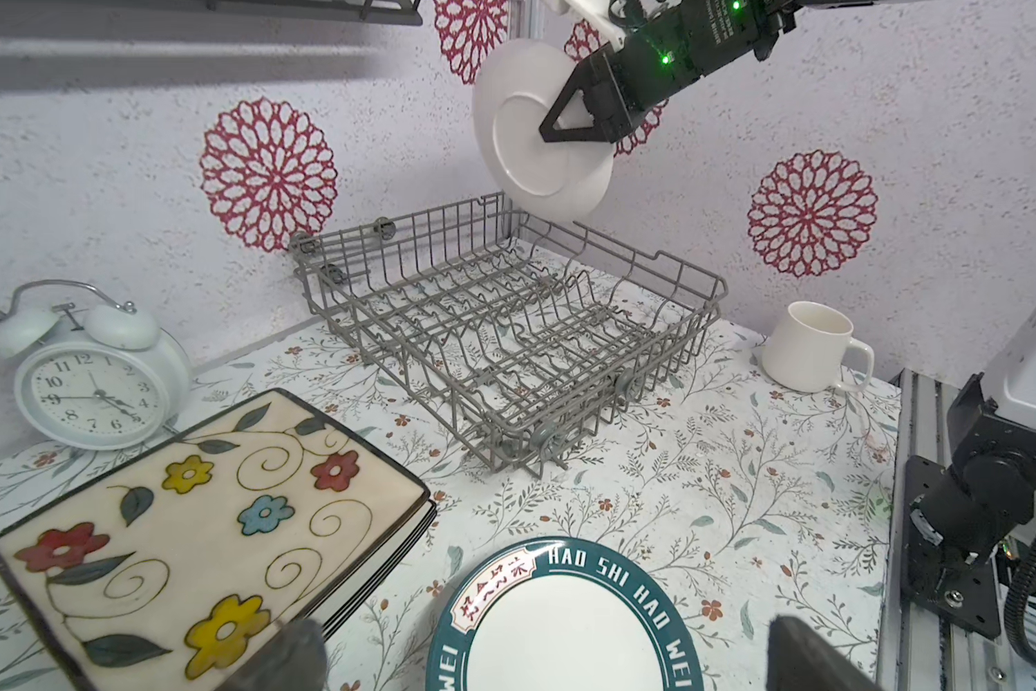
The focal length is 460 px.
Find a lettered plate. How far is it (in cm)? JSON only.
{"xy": [560, 685], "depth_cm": 32.2}
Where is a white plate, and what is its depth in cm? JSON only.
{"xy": [530, 164], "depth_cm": 48.1}
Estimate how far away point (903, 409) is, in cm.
62.5
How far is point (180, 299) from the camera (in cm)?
54.7
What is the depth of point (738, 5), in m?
0.343
